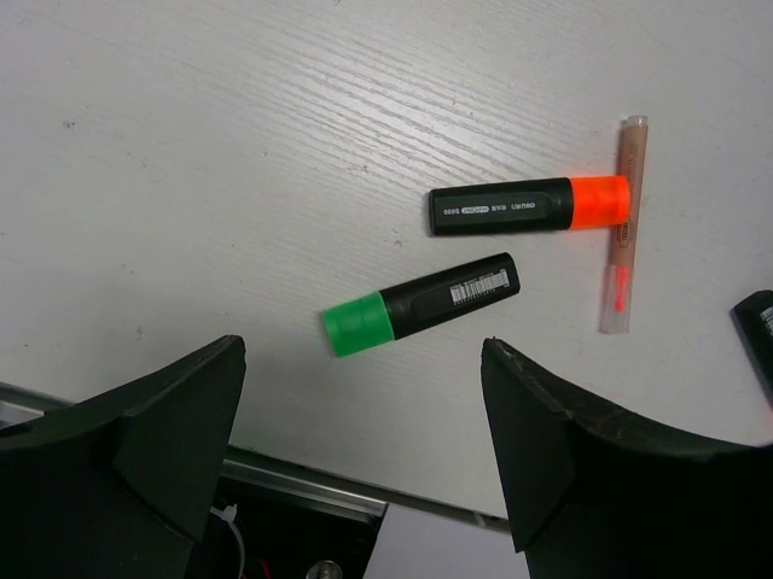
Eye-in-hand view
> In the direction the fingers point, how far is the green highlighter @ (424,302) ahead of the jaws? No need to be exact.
About 0.07 metres
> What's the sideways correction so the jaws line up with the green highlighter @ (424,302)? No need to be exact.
0.03 metres right
